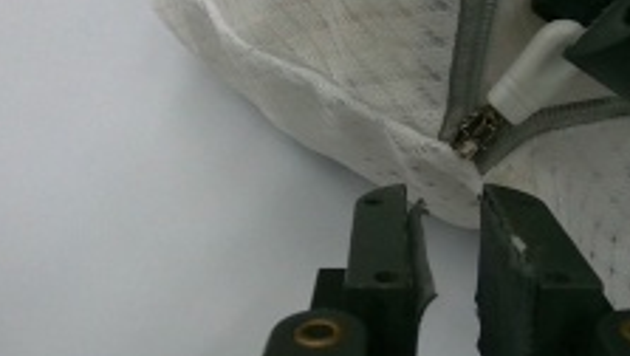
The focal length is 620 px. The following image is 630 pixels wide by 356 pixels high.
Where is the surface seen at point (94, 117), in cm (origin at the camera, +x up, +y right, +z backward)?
(2.2, -8.0, -23.9)

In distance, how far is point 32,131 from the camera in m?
0.242

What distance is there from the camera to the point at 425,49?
0.406ft

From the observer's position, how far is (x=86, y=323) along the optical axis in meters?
0.188

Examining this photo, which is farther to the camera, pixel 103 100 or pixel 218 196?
pixel 103 100

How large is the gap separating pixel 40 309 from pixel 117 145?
0.062 metres

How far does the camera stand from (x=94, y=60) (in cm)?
25.8

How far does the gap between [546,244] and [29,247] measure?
178 millimetres

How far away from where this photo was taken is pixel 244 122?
22.2 centimetres

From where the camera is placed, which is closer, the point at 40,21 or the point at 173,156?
the point at 173,156

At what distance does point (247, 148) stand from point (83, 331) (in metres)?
0.076

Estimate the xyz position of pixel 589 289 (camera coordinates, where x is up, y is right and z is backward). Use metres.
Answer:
(-0.013, 0.033, -0.069)

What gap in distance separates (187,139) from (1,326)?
0.081 m

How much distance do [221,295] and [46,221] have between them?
7.1 centimetres

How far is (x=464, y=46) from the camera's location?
0.115 meters

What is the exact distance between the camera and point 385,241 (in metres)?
0.088

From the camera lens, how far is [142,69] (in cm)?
25.0

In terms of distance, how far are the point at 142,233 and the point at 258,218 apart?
0.123ft

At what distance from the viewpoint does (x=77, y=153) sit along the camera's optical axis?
230 millimetres

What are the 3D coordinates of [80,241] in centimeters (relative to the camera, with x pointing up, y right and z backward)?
(-2.1, -7.4, -20.7)
